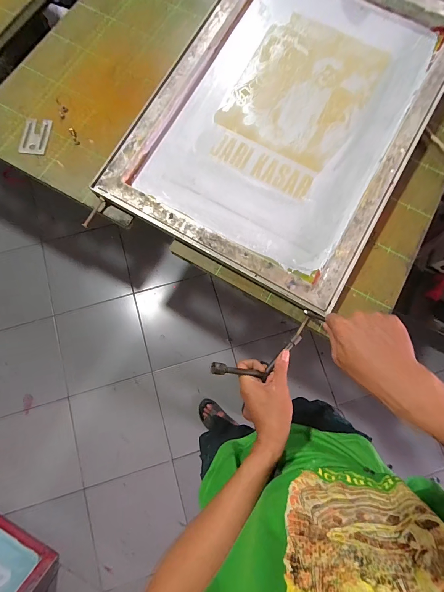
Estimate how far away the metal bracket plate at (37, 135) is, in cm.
56.7
